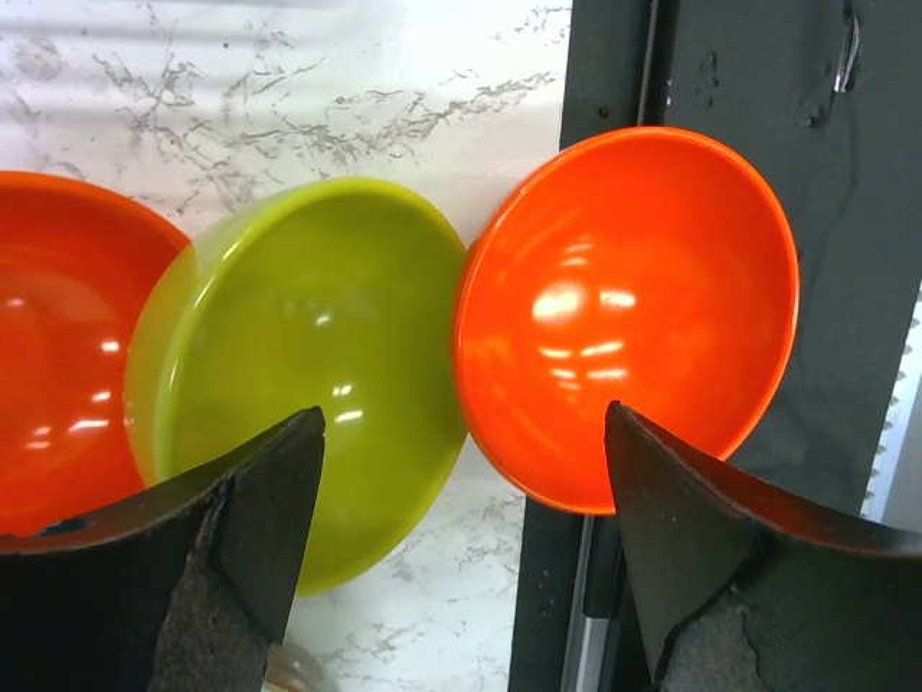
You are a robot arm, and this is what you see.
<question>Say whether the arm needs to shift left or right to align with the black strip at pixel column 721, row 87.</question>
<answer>right</answer>
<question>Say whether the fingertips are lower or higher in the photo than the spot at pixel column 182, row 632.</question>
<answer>higher</answer>
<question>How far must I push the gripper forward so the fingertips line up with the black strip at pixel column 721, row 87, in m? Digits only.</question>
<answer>0.114</answer>
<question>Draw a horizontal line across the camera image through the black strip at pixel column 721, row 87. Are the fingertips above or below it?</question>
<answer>below</answer>
